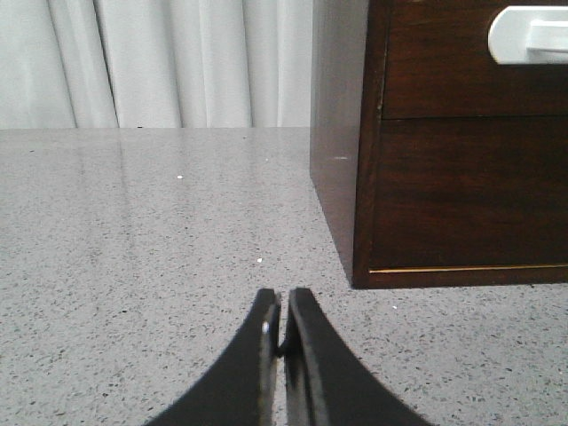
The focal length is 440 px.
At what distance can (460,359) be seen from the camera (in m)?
0.237

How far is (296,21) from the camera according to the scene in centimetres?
69.1

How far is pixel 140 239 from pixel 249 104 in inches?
16.84

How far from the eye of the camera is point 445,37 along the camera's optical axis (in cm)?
24.2

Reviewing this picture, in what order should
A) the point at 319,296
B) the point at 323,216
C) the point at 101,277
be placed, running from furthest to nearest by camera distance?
the point at 323,216 > the point at 101,277 > the point at 319,296

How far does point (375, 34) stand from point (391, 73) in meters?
0.023

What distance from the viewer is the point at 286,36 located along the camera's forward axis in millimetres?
701

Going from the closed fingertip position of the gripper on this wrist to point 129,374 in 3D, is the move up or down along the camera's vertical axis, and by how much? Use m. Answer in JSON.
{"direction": "down", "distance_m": 0.060}

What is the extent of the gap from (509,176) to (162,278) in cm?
24.0

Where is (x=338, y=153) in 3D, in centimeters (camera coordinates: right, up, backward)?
(4.1, 3.2, -33.1)

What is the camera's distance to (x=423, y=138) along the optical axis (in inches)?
10.28

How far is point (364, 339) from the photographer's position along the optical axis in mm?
252

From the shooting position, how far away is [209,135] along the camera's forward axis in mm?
702

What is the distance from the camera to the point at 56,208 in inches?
17.02

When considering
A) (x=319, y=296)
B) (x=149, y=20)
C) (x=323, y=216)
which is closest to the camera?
(x=319, y=296)

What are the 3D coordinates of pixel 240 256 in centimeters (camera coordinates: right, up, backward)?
(-3.5, -4.8, -34.1)

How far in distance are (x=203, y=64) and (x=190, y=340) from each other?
1.813ft

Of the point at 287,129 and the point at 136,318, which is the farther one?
the point at 287,129

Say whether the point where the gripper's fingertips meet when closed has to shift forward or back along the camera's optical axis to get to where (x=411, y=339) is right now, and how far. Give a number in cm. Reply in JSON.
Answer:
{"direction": "forward", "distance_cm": 13.6}

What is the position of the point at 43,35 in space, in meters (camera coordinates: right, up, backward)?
(-0.377, 0.248, -0.689)

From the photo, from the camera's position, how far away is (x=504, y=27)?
238 millimetres

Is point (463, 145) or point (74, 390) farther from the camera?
point (463, 145)

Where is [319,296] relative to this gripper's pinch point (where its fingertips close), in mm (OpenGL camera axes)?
(24, -34, -174)

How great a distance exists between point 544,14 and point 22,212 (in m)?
0.445

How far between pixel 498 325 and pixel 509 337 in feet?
0.036

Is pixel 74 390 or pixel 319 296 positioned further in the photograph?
pixel 319 296

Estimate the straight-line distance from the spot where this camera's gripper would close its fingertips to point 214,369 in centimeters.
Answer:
4.2
